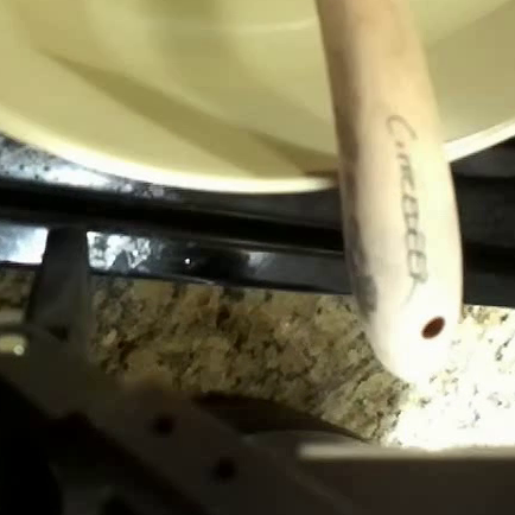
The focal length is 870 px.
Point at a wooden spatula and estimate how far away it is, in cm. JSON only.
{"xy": [358, 5], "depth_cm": 14.9}
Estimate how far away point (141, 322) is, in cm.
34.5
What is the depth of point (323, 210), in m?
0.280
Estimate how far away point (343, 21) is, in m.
0.151
